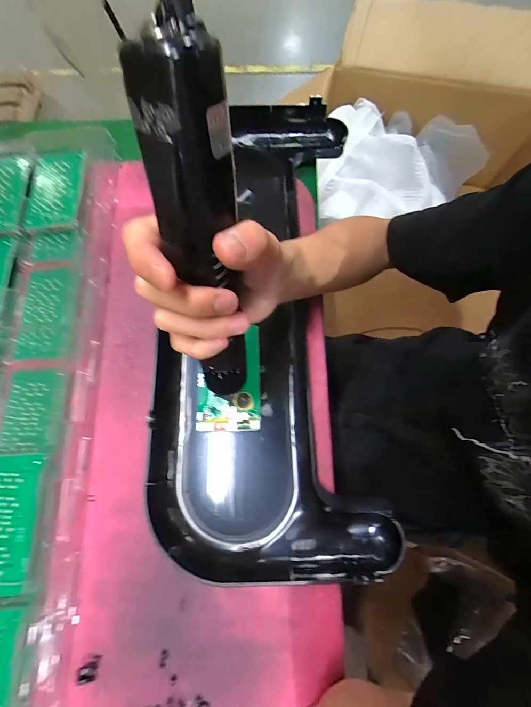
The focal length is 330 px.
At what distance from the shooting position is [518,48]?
3.274 feet

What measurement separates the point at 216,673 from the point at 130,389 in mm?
251

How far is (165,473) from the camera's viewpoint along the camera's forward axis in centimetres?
30.1

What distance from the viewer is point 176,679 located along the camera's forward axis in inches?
10.31

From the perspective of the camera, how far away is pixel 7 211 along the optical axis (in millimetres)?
374

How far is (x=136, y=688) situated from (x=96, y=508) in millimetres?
141

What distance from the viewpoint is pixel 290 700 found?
259mm

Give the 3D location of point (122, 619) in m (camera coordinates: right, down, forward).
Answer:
(-0.120, 0.224, 0.275)

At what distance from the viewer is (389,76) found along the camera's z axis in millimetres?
815

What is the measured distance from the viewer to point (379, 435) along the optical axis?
0.476m

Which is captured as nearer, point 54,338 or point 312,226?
point 54,338

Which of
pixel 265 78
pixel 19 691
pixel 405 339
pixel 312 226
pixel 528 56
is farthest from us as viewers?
pixel 265 78

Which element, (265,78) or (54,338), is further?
(265,78)

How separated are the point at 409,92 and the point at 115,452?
1.090 meters

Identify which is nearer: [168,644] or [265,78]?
[168,644]

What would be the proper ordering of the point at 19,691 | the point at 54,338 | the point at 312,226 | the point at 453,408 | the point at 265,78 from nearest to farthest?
the point at 19,691 → the point at 54,338 → the point at 312,226 → the point at 453,408 → the point at 265,78

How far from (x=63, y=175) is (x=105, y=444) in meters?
0.315

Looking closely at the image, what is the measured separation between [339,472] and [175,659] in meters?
0.298

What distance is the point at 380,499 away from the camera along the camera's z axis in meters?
0.470

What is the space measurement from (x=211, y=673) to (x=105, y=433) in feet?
0.721

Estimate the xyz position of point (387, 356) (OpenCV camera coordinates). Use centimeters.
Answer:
(19.5, 0.6, 52.1)

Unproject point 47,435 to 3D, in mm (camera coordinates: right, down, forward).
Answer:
(-204, 77, 307)

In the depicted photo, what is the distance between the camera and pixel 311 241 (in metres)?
0.283
